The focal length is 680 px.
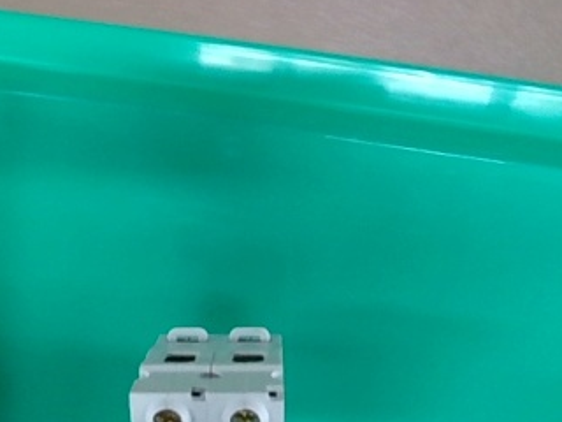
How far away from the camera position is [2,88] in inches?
8.69

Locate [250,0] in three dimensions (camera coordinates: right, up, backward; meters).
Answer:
(-0.010, 0.065, -0.216)

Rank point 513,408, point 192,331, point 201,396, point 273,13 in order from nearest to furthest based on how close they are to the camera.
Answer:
1. point 201,396
2. point 192,331
3. point 273,13
4. point 513,408

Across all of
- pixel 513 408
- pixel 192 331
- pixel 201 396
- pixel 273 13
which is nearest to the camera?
pixel 201 396

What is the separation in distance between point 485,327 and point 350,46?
10.4cm

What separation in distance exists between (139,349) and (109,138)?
75 mm

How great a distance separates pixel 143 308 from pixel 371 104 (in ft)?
0.348

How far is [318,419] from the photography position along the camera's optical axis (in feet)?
0.791

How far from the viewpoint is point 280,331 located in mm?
236

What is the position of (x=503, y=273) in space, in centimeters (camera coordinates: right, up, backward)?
(7.4, -2.1, -22.9)

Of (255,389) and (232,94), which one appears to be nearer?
(255,389)

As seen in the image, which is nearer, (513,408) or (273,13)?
(273,13)

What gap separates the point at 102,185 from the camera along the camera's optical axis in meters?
0.228

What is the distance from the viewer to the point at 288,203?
0.744 feet

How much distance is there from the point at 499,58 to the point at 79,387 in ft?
0.598

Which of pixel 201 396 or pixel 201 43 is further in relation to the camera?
pixel 201 43

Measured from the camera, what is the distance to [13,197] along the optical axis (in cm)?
23.0

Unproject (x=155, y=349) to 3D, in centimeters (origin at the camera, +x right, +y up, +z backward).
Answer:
(-3.3, -3.6, -17.6)

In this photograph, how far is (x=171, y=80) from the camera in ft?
0.643

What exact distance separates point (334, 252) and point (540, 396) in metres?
0.089

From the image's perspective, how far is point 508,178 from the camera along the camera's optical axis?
0.223 metres

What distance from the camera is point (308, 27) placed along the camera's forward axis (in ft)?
0.711

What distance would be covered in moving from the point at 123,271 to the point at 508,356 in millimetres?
136
